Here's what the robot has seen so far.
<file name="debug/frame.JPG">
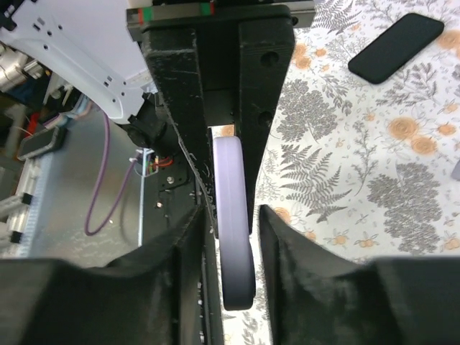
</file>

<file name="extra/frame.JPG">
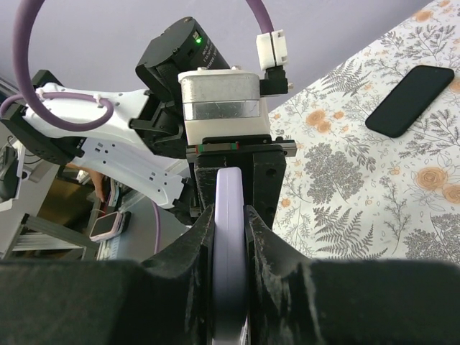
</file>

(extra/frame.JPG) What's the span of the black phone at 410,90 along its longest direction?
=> Roughly 15.5cm.
